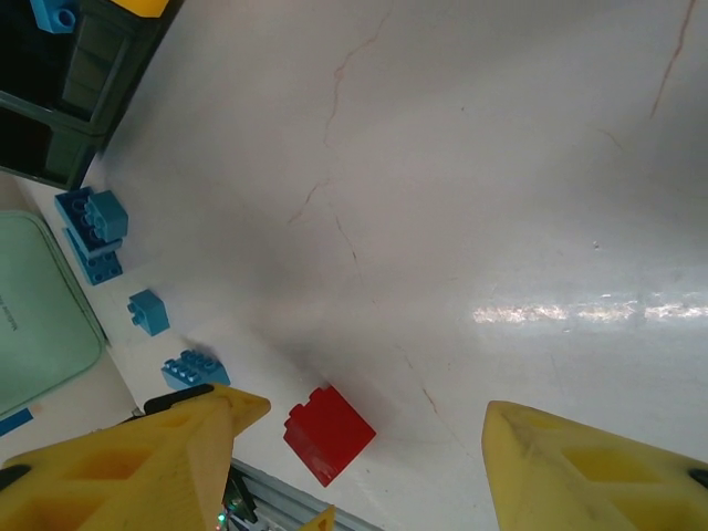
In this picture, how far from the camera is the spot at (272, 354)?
around 29.6 centimeters

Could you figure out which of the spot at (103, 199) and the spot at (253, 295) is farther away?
the spot at (103, 199)

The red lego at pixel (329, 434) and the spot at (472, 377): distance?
around 9.9 centimeters

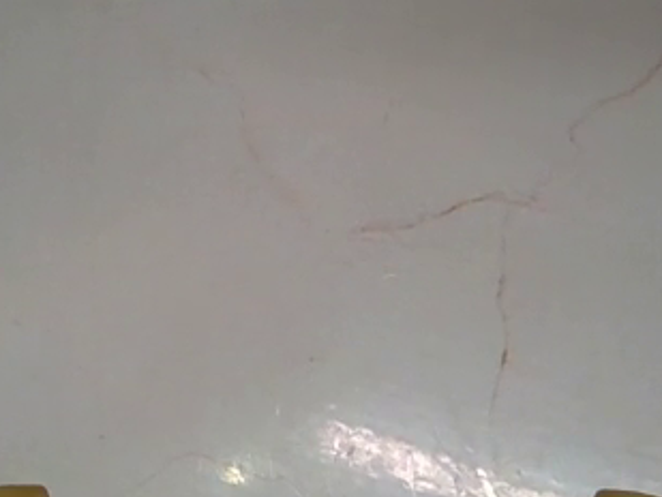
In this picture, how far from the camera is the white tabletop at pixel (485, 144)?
around 18.1 centimeters

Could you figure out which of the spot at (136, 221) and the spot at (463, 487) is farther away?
the spot at (136, 221)

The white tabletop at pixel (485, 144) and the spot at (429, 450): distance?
around 7.2 centimeters

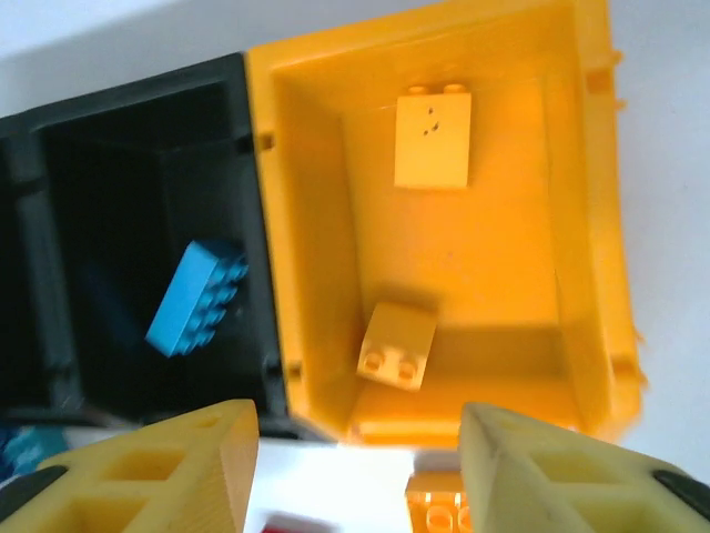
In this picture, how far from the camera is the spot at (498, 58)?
around 17.1 centimeters

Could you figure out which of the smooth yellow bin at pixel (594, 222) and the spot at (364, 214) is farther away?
the spot at (364, 214)

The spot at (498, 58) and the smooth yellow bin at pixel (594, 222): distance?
around 7.9 centimeters

